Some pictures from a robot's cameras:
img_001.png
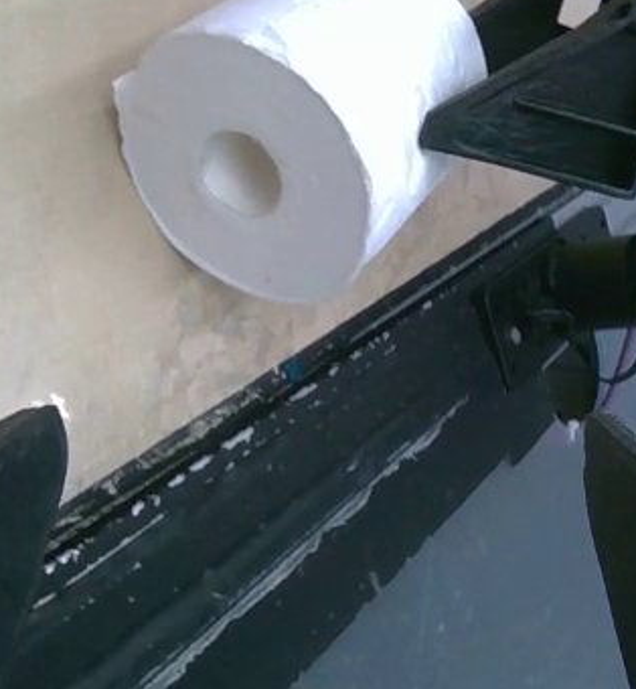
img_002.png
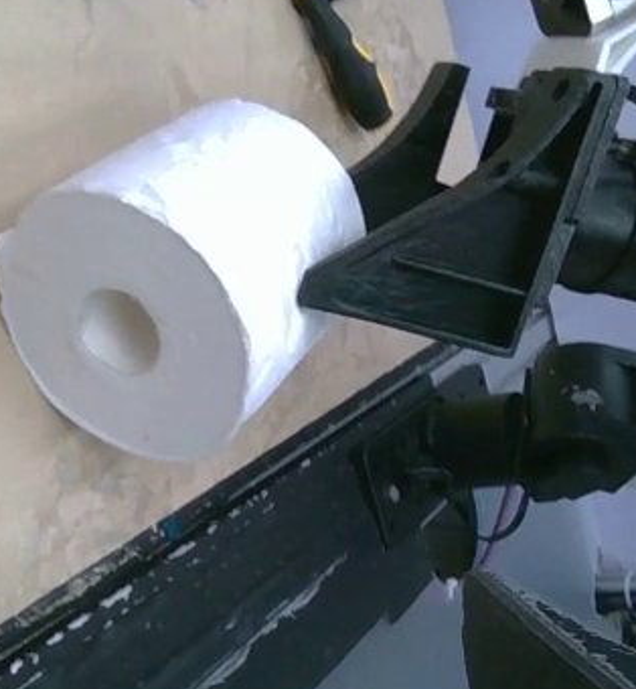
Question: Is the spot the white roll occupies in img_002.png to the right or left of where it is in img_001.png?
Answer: Left.

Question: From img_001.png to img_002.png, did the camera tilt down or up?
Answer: Up.

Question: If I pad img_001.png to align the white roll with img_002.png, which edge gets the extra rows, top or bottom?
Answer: Top.

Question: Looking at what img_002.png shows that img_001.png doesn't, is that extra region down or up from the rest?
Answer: Up.

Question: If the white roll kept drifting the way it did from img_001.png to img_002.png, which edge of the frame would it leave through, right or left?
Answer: Left.

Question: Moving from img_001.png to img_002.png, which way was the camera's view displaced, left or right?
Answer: Right.

